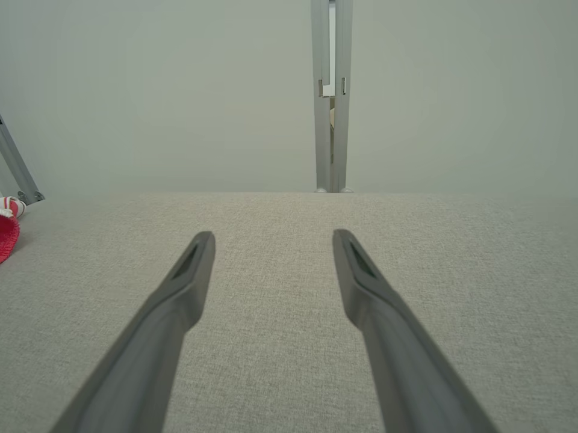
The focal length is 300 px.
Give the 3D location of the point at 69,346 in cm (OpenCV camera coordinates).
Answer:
(-19.1, 11.4, 24.0)

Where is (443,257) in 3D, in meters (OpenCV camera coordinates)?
(0.156, 0.041, 0.314)

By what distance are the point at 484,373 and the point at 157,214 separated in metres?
0.417

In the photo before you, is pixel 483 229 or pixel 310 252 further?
pixel 483 229

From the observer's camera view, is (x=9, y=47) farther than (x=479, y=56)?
Yes

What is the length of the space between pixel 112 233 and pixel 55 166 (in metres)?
0.744

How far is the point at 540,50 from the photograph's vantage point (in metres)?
0.568

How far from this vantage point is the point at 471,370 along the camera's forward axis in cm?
21.1

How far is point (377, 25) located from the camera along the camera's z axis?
596mm

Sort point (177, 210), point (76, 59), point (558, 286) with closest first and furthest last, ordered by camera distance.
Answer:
point (558, 286), point (177, 210), point (76, 59)

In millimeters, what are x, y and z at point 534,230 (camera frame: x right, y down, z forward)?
(277, 16, 353)

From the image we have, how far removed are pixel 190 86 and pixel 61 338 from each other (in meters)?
0.631

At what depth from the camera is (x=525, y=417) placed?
0.184 meters

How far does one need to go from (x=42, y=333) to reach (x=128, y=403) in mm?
290

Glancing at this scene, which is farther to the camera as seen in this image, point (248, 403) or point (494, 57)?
point (494, 57)

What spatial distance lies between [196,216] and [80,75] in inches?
25.48

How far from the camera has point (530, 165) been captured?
670 millimetres

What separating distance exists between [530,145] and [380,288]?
76.4cm

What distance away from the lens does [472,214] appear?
39.1cm

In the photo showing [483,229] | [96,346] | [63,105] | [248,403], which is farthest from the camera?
[63,105]

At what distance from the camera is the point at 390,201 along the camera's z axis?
17.02 inches

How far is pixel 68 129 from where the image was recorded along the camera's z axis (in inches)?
32.29

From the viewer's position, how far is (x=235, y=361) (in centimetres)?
22.3
